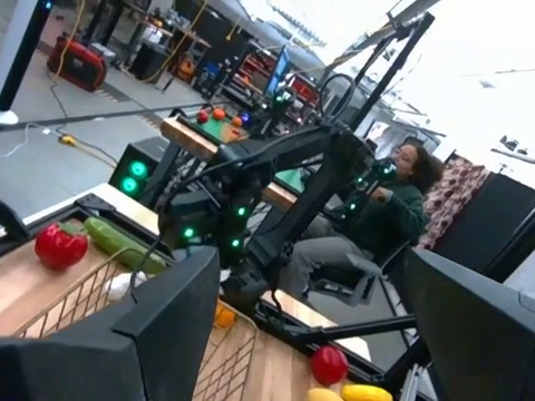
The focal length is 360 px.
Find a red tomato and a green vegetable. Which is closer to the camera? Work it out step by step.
Red tomato: pixel (62, 243), depth ≈ 53.3 cm
Green vegetable: pixel (112, 241), depth ≈ 63.6 cm
Comparison: 53.3 < 63.6
Closer to the camera: red tomato
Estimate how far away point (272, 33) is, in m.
4.66
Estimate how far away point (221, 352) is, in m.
0.60
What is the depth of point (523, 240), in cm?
65.1
